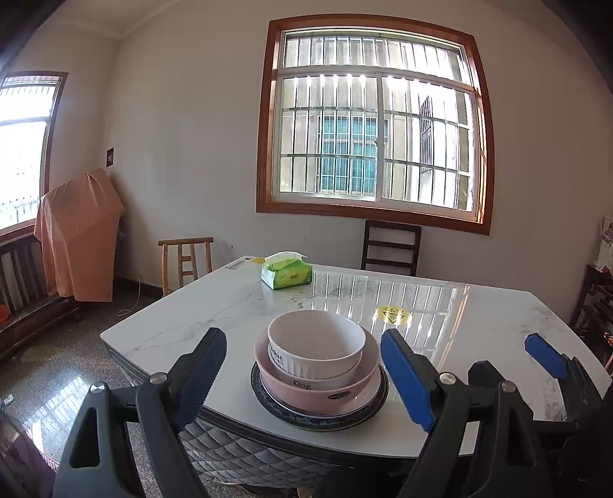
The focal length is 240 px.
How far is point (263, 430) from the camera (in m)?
0.247
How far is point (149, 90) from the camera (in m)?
1.391
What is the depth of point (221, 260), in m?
1.659
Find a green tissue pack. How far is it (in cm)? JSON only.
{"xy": [284, 270], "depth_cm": 68.5}
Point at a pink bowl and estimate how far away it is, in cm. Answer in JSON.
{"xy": [316, 402], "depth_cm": 21.3}
